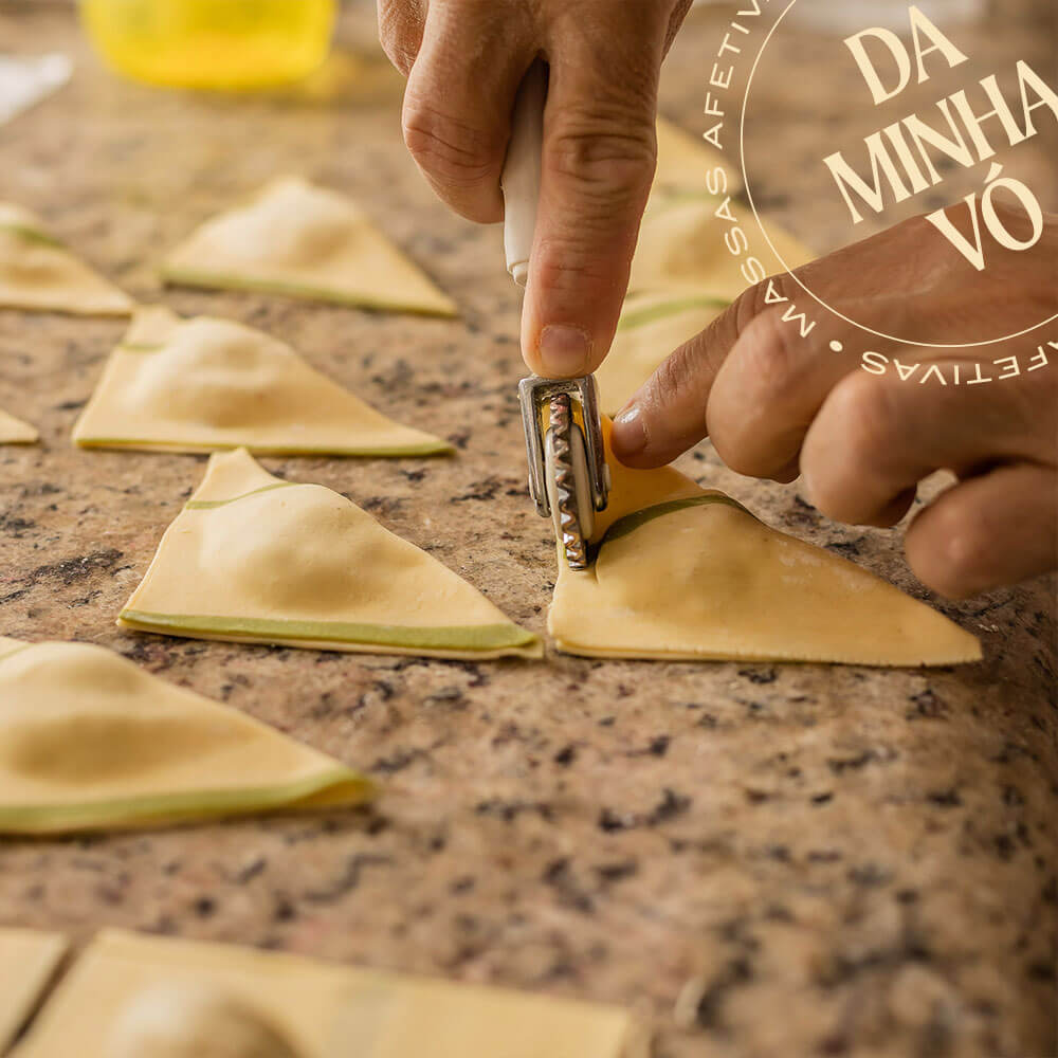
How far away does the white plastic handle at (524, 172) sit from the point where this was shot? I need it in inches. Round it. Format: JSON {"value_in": 14}
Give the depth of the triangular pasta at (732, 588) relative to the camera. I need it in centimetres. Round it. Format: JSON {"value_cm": 35}
